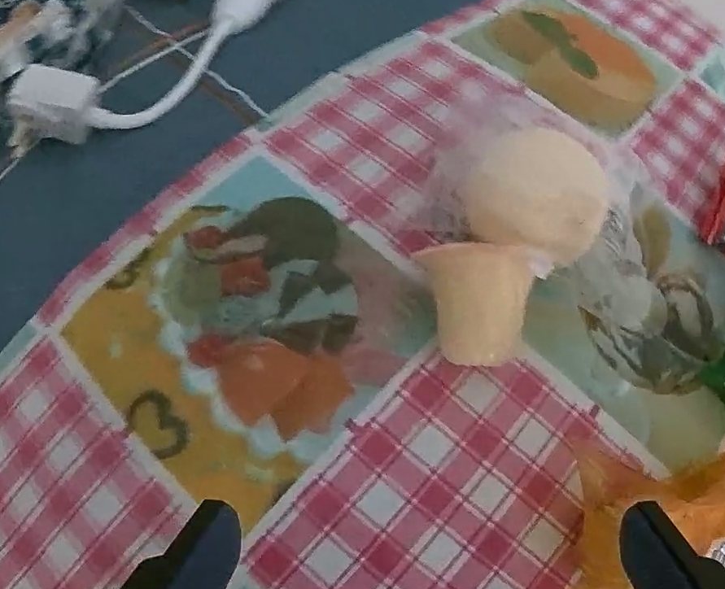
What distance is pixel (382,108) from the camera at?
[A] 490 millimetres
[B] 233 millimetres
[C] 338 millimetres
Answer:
B
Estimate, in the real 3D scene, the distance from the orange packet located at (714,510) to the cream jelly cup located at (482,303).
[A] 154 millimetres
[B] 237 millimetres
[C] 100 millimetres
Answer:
C
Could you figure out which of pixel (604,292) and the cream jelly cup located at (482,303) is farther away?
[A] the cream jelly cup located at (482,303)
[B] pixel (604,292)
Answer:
B
